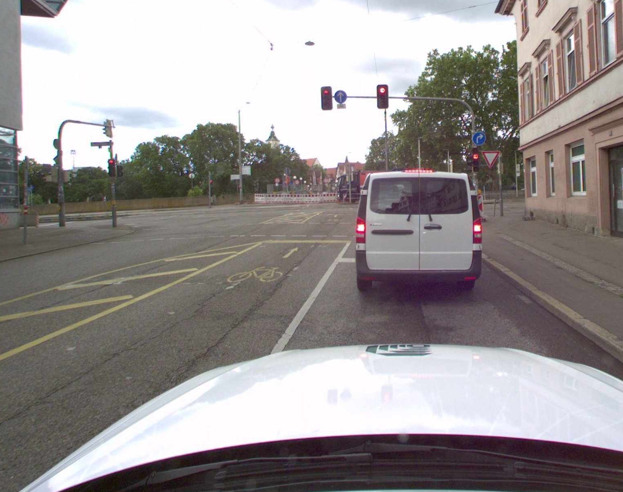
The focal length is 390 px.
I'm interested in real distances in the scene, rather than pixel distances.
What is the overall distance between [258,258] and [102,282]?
298 centimetres

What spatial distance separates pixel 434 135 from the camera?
128 ft

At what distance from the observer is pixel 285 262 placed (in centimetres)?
904

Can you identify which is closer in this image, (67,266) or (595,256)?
(595,256)

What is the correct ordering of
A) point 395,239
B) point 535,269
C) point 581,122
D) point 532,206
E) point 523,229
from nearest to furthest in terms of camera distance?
point 395,239
point 535,269
point 581,122
point 523,229
point 532,206

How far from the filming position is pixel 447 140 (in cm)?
3889

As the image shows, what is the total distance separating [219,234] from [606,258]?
39.8ft

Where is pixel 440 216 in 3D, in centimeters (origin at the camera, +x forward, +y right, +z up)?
(531, 183, 39)

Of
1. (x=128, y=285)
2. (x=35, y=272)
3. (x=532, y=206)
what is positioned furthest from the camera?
(x=532, y=206)

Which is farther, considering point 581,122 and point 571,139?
point 571,139

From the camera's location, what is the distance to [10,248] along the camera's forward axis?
1503 centimetres

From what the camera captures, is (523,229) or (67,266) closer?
(67,266)

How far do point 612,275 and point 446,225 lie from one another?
343cm

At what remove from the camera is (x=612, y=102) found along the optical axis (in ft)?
27.7

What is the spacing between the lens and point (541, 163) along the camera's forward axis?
1468 cm

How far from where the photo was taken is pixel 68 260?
37.1 feet

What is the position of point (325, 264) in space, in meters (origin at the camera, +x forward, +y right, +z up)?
(8.71, 0.39, -0.36)

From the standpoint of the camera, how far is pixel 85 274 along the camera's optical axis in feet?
29.4

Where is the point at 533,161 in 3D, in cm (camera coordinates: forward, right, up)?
(1659, 1047, 382)

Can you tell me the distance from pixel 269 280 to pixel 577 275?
17.7 feet

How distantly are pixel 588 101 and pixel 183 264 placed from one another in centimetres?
1179

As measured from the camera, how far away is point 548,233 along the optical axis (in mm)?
11435

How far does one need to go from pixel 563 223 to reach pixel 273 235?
33.8 ft
